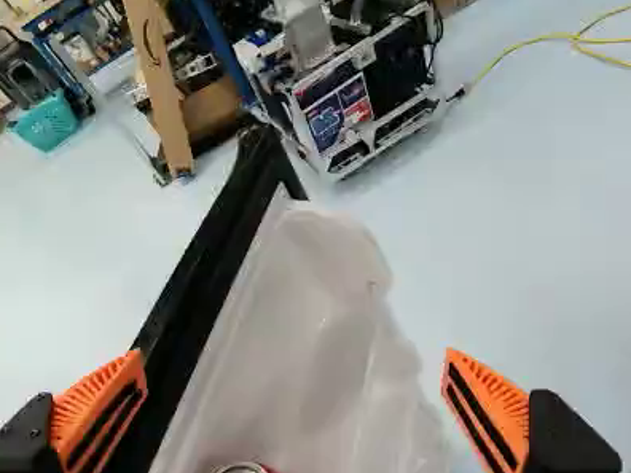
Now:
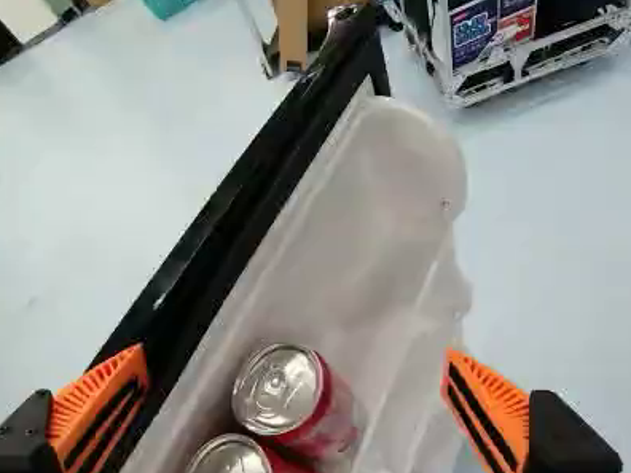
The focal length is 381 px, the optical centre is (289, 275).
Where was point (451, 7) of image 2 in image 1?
[303, 107]
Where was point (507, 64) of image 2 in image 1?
[361, 141]
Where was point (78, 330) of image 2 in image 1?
out of view
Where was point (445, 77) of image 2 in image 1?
[315, 159]
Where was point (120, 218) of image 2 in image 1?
[28, 356]
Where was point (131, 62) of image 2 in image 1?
[18, 196]
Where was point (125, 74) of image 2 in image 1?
[13, 208]
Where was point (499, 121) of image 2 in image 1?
[369, 186]
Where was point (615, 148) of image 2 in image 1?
[463, 189]
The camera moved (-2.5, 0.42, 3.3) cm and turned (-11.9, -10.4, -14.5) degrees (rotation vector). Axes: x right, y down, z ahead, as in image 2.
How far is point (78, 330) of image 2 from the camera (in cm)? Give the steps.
Same point in image 1: out of view, so can't triangulate
Depth ~ 148.5 cm
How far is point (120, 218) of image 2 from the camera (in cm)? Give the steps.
Same point in image 1: (28, 356)
Lens distortion: small
Corrected for the turn = (28, 356) rotated by (11.9, 10.4, 14.5) degrees = (119, 220)
Shift in y = 220 - 218 = 2 px, too small to triangulate
Depth ~ 185.5 cm
